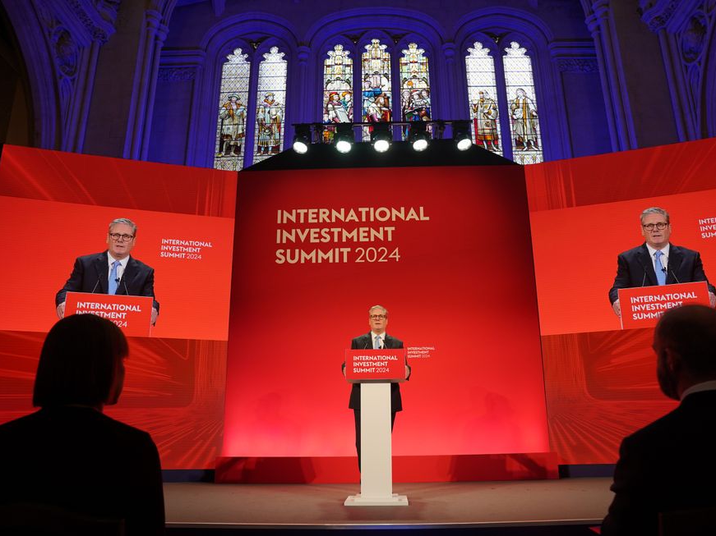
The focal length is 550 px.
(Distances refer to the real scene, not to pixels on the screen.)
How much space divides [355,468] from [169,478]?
193 cm

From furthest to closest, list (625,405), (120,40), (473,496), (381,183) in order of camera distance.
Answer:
(120,40), (381,183), (625,405), (473,496)

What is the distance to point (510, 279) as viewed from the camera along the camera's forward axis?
20.8ft

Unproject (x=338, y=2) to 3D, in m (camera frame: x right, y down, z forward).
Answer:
(-0.42, -5.65, 11.73)

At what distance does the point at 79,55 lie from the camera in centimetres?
953

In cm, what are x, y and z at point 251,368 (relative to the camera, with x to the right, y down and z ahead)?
(-119, 114, 625)

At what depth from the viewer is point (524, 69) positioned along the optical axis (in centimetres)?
1152

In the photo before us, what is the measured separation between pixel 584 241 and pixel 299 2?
8.76 m

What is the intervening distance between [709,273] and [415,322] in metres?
3.16

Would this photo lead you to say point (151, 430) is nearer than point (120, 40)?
Yes

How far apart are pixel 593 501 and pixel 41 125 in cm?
923

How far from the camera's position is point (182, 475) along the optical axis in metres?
5.78

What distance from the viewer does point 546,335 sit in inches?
240

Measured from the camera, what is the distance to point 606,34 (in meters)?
9.75

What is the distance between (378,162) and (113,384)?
5714 mm

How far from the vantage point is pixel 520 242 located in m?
6.45

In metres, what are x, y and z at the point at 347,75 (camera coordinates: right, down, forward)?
(-0.22, -4.04, 11.55)

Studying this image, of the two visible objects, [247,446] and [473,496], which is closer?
[473,496]

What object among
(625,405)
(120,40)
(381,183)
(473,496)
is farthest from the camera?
(120,40)

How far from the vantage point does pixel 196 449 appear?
19.2 ft

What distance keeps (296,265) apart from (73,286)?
2.37m

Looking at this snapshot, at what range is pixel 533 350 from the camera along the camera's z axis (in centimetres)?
614

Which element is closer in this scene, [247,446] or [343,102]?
[247,446]
